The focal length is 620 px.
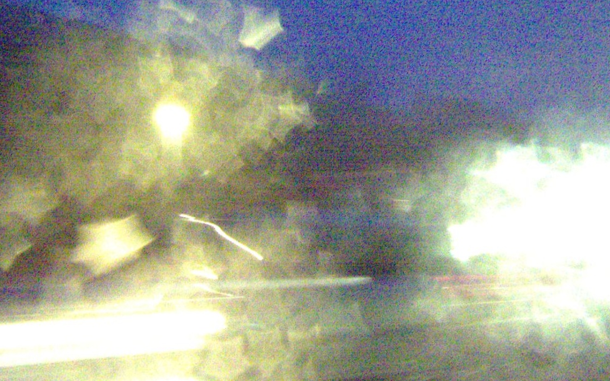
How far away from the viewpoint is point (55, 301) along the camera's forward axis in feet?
29.2

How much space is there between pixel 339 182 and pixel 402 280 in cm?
4070

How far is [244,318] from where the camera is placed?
445cm

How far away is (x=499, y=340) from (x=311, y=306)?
194 cm

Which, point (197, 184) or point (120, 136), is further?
point (197, 184)

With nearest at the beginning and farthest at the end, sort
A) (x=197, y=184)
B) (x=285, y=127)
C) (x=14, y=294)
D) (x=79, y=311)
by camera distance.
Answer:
(x=79, y=311) → (x=14, y=294) → (x=285, y=127) → (x=197, y=184)

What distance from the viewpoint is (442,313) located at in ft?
16.9

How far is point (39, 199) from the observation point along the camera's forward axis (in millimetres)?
36682

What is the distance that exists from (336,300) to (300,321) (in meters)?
0.33

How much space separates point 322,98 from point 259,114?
21.0 feet

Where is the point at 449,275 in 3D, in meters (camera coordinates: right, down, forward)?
(1.22, 0.69, 5.25)

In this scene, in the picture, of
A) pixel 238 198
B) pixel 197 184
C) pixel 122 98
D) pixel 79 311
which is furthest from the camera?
pixel 197 184

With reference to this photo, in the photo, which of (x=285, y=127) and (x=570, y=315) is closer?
(x=570, y=315)

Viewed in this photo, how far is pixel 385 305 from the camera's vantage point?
4.84 meters

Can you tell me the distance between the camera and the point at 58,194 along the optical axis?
39.1 metres

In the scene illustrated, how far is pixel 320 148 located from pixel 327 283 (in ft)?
127

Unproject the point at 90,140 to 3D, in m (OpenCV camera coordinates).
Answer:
(-11.95, -2.64, 34.05)

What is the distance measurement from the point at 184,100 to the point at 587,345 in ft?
115

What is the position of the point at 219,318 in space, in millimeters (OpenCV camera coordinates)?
(-643, 922, 4568)

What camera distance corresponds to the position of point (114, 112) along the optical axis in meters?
37.3

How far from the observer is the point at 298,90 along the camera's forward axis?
1698 inches

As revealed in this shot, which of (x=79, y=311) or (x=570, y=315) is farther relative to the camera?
(x=79, y=311)

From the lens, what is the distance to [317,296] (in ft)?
15.2
